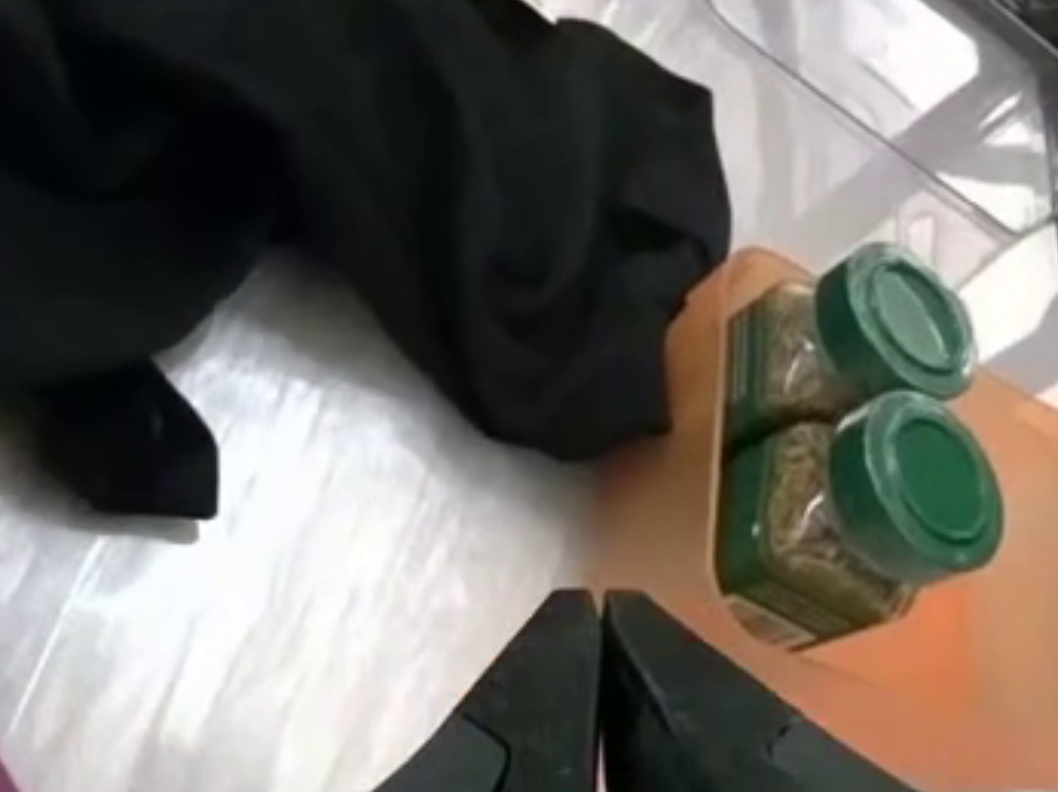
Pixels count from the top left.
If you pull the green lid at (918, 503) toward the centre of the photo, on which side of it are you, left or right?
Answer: Left
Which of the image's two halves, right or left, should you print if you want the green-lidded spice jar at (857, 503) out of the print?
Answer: Left
